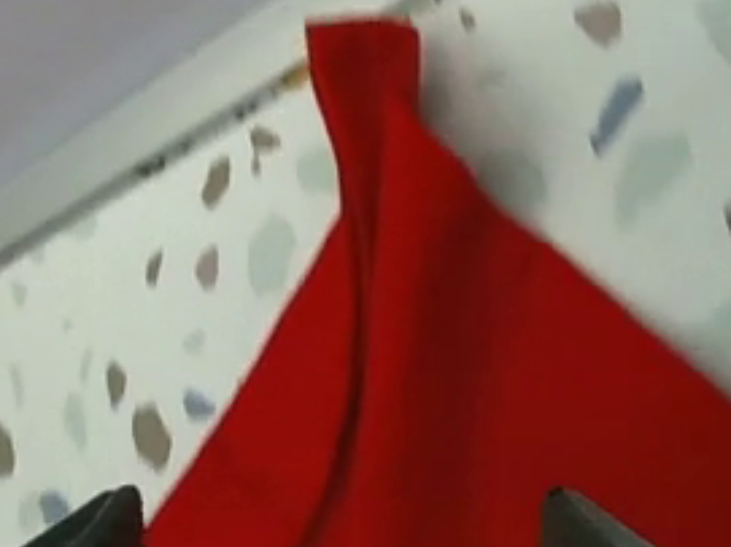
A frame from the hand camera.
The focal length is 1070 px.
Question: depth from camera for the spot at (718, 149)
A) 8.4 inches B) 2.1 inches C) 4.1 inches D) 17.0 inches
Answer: A

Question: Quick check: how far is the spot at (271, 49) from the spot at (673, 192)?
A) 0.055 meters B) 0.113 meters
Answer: B

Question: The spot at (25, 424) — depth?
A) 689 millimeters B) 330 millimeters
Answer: B

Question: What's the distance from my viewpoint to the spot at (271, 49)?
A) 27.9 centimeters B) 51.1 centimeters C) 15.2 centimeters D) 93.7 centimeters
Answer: A

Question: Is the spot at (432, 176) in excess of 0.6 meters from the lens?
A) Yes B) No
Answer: B

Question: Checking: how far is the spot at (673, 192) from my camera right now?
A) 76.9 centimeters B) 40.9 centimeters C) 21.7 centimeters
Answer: C

